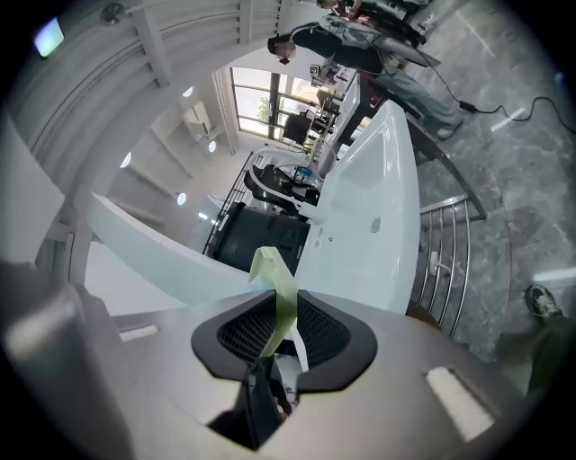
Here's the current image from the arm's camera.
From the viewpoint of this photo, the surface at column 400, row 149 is 19.5 centimeters away.
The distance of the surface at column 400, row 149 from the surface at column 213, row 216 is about 597.9 centimeters.
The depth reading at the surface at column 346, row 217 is 53.1 centimeters.
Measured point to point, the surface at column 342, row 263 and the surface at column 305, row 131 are 275.1 centimeters apart.
